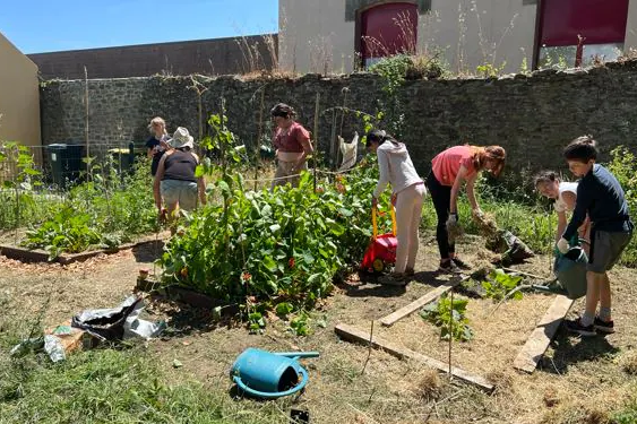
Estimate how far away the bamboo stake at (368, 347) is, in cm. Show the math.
Endpoints: (374, 319), (362, 375)
Physical size ≈ 41.0 cm
Size in the image = sqrt((374 - 362)^2 + (375 - 319)^2) = 57 px
Focal length ≈ 540 px
Distance from the camera = focal length * physical size / size in the image = 540 * 41.0 / 57 = 388.4 cm
